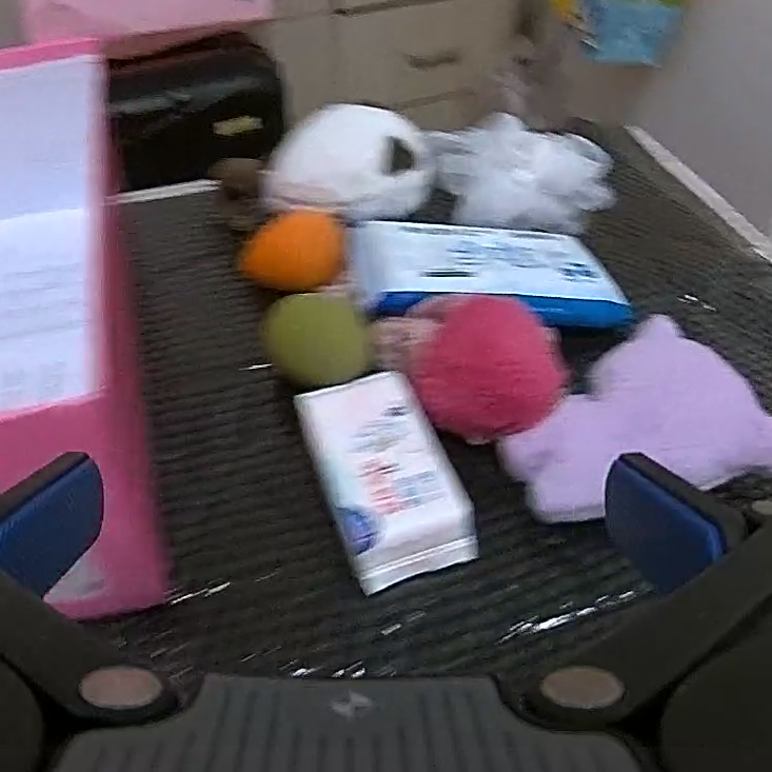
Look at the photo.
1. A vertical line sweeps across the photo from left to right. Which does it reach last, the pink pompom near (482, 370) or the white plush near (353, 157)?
the pink pompom
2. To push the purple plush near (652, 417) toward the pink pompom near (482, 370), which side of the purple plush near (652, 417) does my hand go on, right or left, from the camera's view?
right
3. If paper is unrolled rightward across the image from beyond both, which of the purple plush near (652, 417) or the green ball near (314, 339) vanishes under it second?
the purple plush
